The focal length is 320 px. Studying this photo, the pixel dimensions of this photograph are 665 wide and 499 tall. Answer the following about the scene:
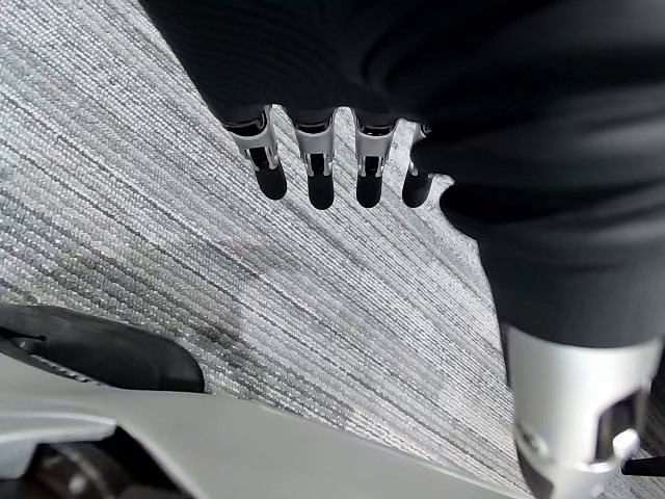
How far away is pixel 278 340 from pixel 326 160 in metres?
0.23

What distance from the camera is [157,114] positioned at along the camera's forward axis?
0.32 meters

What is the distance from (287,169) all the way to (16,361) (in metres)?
0.30

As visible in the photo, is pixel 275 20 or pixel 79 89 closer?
pixel 275 20

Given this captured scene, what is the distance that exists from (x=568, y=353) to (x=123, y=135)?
365 millimetres

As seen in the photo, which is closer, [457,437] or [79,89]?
[79,89]

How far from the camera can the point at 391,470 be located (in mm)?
119

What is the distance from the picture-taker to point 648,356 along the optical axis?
5.8 centimetres

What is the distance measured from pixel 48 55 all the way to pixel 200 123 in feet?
0.42

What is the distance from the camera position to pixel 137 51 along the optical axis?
0.32 metres

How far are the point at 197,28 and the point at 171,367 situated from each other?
0.25m

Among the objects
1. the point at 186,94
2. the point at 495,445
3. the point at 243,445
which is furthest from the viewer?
the point at 495,445

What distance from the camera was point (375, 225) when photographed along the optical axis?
0.45 m

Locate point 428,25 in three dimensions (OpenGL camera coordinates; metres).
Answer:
(0.013, 0.034, -0.046)

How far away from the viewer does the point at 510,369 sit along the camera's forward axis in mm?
73

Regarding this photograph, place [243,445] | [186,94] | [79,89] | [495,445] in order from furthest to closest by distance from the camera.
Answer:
1. [495,445]
2. [186,94]
3. [79,89]
4. [243,445]

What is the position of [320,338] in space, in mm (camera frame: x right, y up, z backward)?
(-22, -80, -368)

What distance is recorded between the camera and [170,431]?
0.293ft

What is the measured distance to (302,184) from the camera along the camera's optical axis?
39.7 cm

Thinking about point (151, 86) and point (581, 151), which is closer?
point (581, 151)

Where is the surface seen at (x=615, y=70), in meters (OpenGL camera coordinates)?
(0.033, 0.024, -0.039)

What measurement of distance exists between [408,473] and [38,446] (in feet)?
0.37

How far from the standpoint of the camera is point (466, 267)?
1.779 feet
